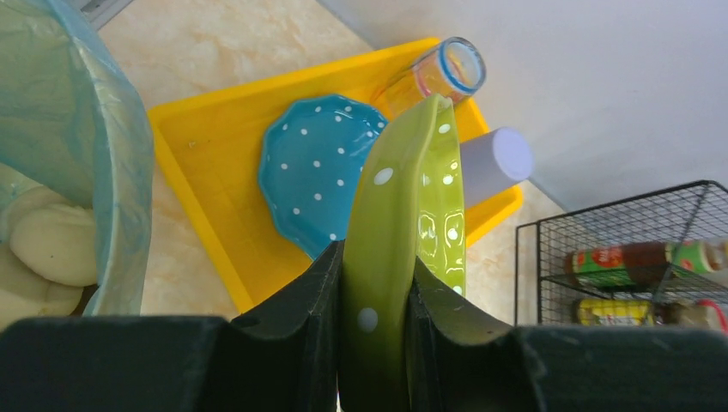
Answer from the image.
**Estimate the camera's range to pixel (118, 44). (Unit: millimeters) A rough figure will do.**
346 mm.

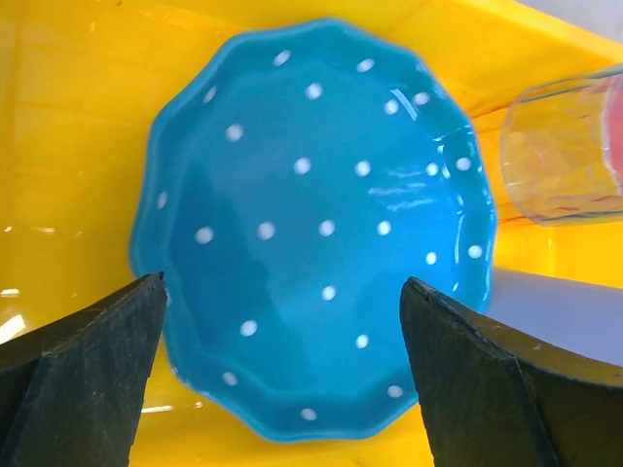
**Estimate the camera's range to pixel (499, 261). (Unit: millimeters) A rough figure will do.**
286 mm.

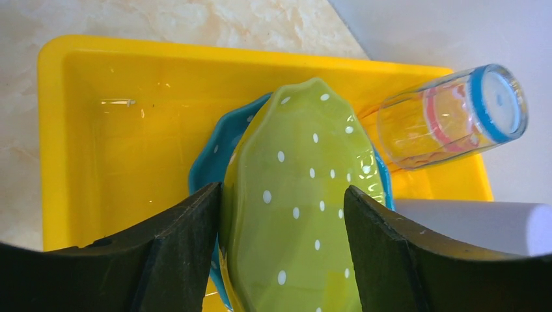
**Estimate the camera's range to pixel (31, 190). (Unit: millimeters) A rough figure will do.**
185 mm.

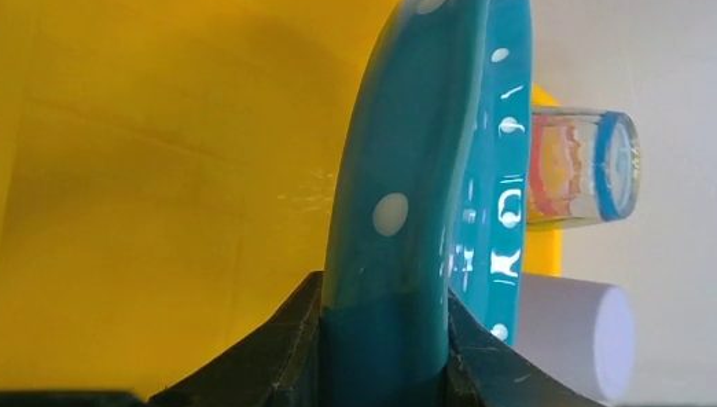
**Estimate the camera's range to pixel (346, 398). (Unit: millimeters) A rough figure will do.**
103 mm.

